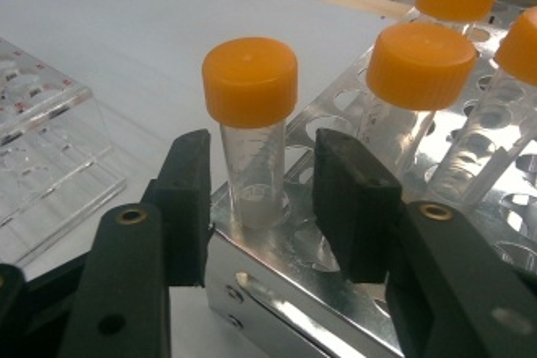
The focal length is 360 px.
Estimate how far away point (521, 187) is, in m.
0.118
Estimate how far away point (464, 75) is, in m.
0.074
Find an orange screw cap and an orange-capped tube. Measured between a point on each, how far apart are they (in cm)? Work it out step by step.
Orange screw cap: at (423, 59), depth ≈ 7.2 cm
Orange-capped tube: at (251, 64), depth ≈ 7.4 cm
Offset in the image plane ≈ 3.5 cm
Depth offset = 7.4 - 7.2 = 0.2 cm
Straight-line distance = √(offset in the image plane² + depth offset²) = √(3.5² + 0.2²) = 3.5 cm
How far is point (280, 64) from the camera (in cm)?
7.4
